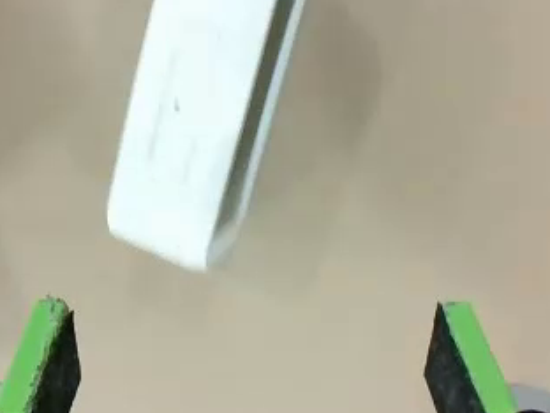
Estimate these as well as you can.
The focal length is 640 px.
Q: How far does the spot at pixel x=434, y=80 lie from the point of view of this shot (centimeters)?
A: 29.5
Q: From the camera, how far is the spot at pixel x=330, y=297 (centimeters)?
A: 33.3
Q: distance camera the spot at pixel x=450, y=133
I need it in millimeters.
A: 300
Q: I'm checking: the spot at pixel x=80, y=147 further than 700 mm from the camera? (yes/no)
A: No
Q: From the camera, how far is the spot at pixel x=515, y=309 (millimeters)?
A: 318
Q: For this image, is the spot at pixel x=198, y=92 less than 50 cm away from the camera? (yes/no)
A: Yes
